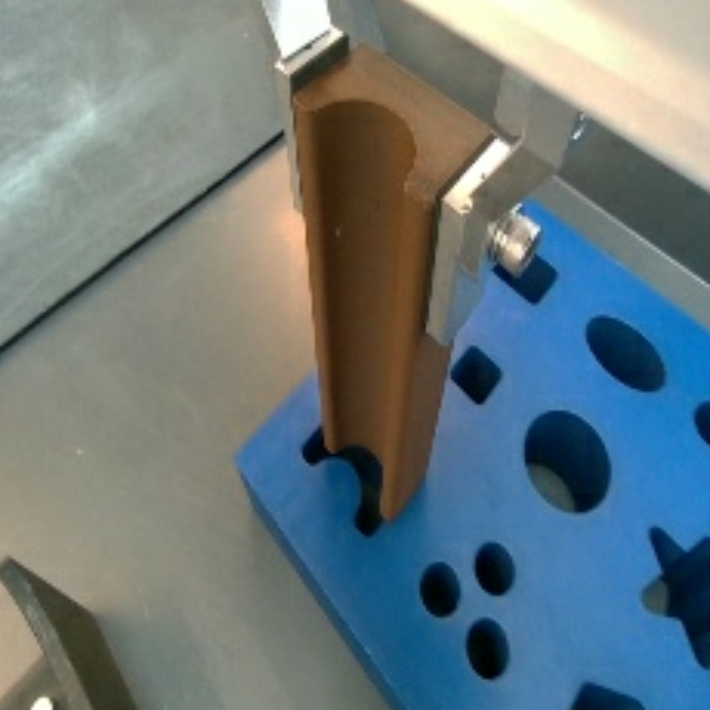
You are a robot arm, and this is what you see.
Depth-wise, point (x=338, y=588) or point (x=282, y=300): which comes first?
Point (x=338, y=588).
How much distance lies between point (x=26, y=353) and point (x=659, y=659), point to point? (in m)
About 0.399 m.
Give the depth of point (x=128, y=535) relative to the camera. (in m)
About 0.281 m.
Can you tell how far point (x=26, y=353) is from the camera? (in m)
About 0.340 m.
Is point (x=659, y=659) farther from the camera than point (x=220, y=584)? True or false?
False.
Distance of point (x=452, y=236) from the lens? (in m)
About 0.108 m.
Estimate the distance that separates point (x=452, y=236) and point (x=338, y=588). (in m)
About 0.151 m.
